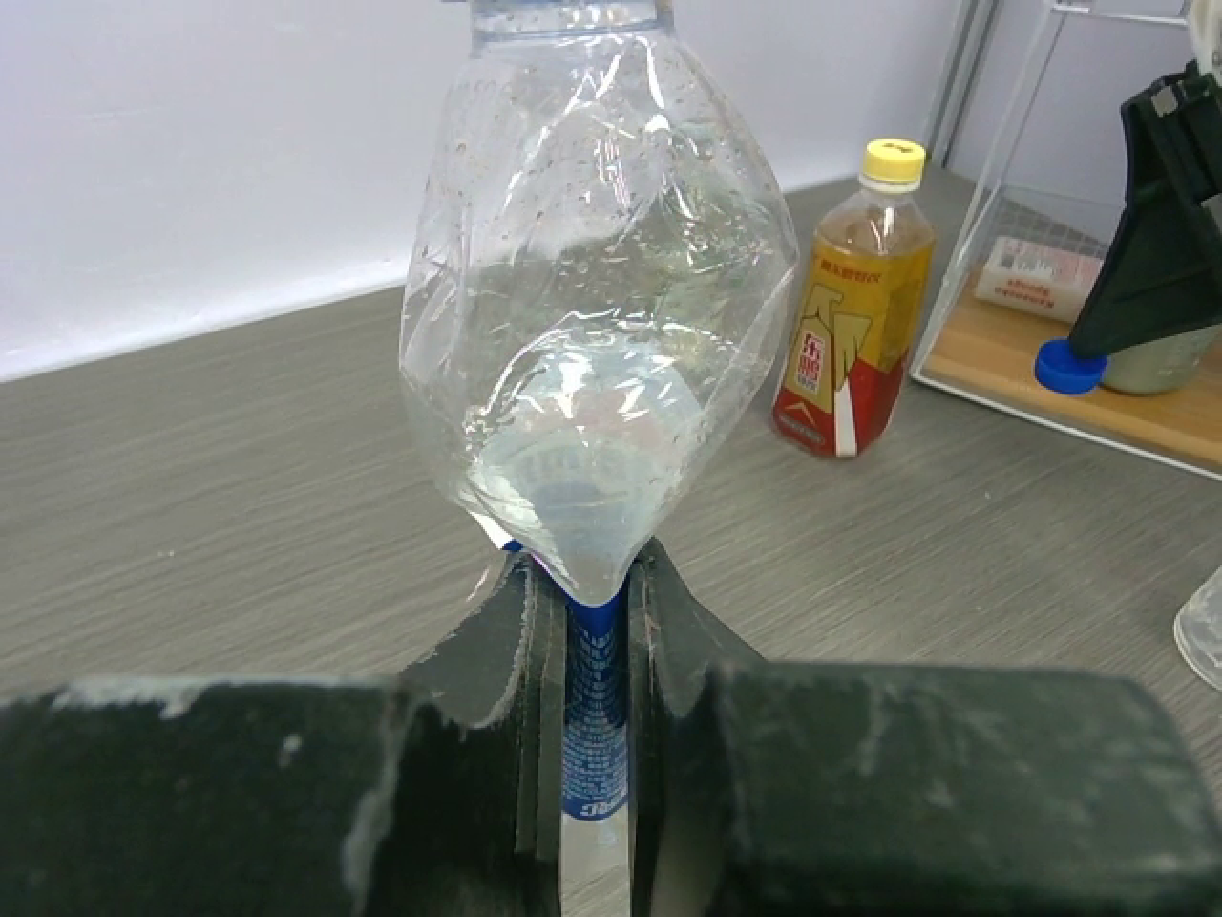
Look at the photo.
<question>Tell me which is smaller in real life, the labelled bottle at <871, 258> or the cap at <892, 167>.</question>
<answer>The cap.</answer>
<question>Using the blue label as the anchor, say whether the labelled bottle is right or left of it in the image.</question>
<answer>Right.</answer>
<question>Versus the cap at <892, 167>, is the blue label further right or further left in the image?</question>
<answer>Left.</answer>
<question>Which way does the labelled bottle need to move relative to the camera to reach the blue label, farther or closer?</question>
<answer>Closer.</answer>
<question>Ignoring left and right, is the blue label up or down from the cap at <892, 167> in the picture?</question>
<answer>Down.</answer>
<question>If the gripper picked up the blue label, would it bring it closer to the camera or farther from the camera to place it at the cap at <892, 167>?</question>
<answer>Farther.</answer>
